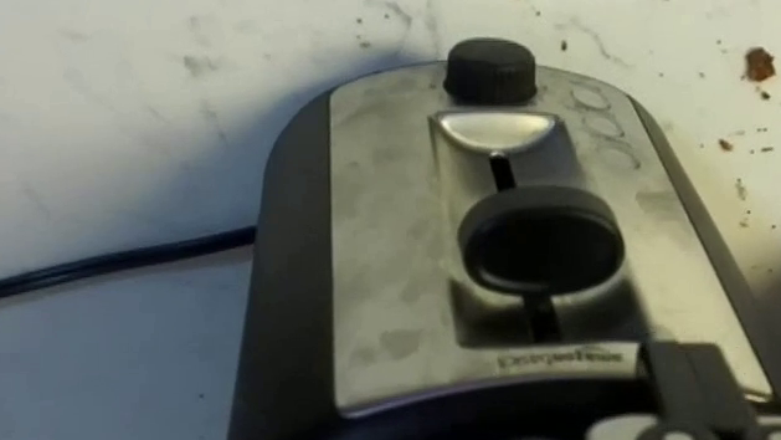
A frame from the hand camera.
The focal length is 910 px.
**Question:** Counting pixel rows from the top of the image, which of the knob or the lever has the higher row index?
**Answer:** the lever

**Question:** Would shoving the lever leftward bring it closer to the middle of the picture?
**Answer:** yes

